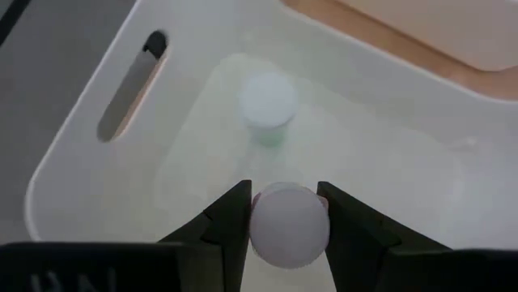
<question>distance from fingertips to the white cap near 289,225?</question>
<answer>2.5 cm</answer>
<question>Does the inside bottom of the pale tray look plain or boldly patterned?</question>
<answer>It looks plain, with no bold pattern.</answer>
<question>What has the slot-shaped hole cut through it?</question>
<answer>The side of the pale tray</answer>
<question>Aligning with the spot near 269,102. Lateral correction? Vertical correction?</question>
<answer>0.7 cm to the left and 3.5 cm up</answer>
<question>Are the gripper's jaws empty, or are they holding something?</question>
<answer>Holding something</answer>
